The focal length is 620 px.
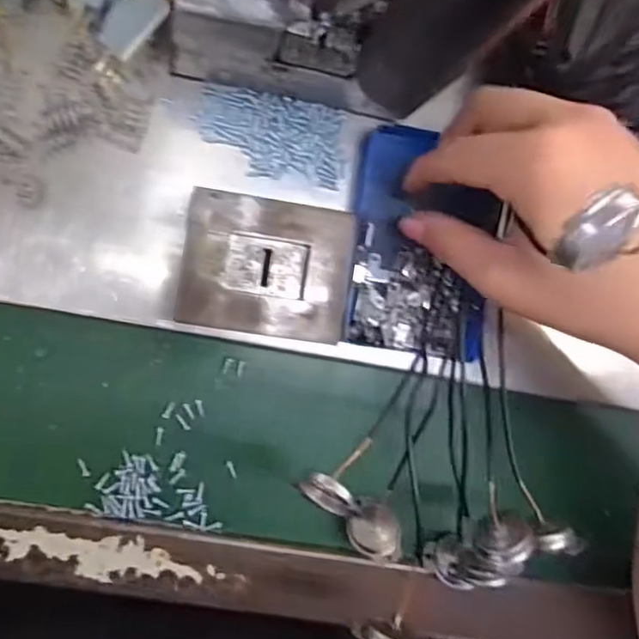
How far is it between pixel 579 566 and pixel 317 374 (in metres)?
0.21

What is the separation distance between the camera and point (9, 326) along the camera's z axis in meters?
0.31

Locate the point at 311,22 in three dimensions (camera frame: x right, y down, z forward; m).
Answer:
(-0.004, -0.119, 0.242)

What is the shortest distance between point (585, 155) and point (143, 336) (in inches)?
8.61

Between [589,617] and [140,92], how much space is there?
38.5cm

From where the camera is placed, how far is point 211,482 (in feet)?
1.11

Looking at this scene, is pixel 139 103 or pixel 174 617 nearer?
pixel 139 103

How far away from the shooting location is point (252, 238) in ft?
0.97

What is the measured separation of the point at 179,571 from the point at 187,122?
0.768ft

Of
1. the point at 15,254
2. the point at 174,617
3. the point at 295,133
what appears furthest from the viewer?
the point at 174,617

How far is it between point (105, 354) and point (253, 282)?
3.62 inches

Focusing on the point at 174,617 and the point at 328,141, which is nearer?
the point at 328,141

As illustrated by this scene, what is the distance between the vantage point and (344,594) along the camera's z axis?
345 mm

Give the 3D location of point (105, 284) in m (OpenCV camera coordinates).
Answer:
(-0.109, -0.018, 0.304)

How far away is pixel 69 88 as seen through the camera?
0.28 metres

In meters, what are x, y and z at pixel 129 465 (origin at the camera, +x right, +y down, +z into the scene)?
(-0.102, 0.076, 0.326)

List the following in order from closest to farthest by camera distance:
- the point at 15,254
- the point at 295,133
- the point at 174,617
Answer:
the point at 15,254
the point at 295,133
the point at 174,617

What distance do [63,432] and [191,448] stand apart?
6.8cm

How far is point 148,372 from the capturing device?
12.79 inches

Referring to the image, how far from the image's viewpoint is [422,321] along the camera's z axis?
0.33m

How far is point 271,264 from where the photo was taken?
0.988 feet

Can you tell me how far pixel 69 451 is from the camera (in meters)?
0.32
